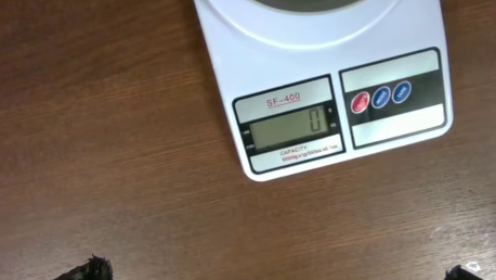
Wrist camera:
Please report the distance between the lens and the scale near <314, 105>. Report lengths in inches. 9.3 inches or so.
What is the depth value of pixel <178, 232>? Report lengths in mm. The camera is 278 millimeters from pixel <178, 232>.
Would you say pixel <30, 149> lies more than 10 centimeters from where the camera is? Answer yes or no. yes
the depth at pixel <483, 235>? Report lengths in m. Somewhere near 0.259 meters.
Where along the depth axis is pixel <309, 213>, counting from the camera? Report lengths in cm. I'd estimate 26.8 centimeters.
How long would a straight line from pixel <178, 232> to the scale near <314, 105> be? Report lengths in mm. My estimate is 144 millimeters.
